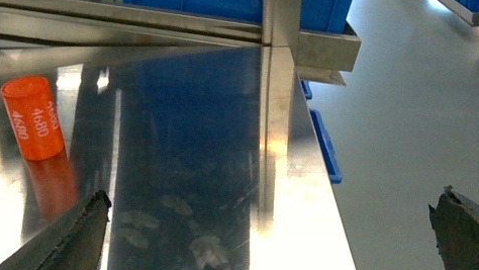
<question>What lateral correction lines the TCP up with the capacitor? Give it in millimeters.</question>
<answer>220 to the left</answer>
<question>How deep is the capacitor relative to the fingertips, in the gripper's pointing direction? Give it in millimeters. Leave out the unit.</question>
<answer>280</answer>
